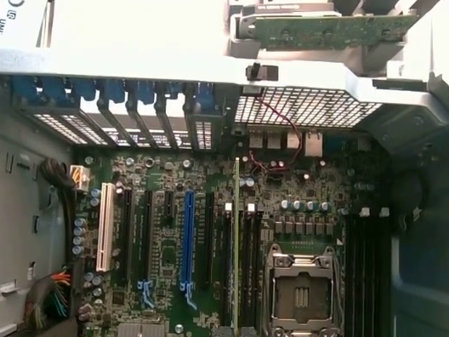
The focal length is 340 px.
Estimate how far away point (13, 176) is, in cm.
24.5
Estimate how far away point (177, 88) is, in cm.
23.1
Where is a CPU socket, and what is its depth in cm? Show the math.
Pixel: (298, 281)
Edge pixels: (264, 296), (337, 296)
Size in pixels = 337 - 264 = 73 px
Physical size ~ 7.4 cm
Distance from the camera = focal length * physical size / size in pixels = 340 * 7.4 / 73 = 34.5 cm
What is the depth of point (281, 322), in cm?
33.0
